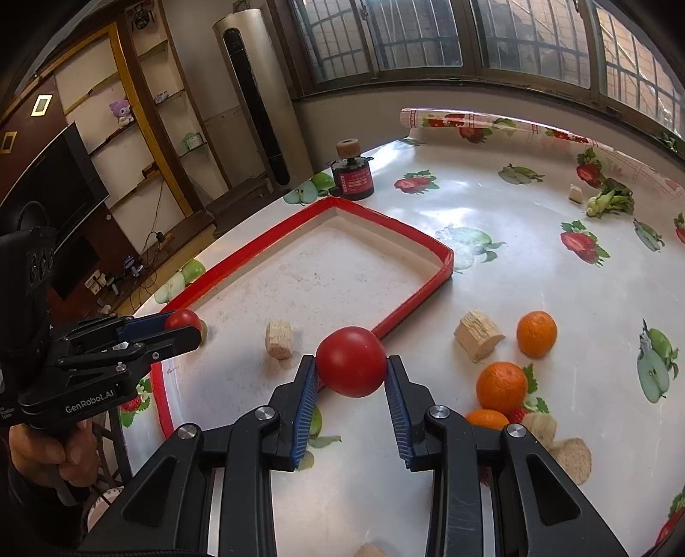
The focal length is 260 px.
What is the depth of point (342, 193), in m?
0.385
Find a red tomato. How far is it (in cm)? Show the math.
Location: (350, 356)
Edge pixels: (315, 362), (386, 362)
Apparent span = 386 - 315 = 71 px
True span ~ 3.1 cm
Distance = focal length * true span / apparent span = 260 * 3.1 / 71 = 11.4 cm
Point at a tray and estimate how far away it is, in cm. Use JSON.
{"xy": [338, 264], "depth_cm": 28.8}
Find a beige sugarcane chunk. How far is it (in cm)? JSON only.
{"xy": [476, 333], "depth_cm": 17.3}
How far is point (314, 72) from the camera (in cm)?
150.5
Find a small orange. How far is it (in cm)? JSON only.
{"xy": [536, 331], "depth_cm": 15.6}
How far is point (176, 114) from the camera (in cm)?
127.6
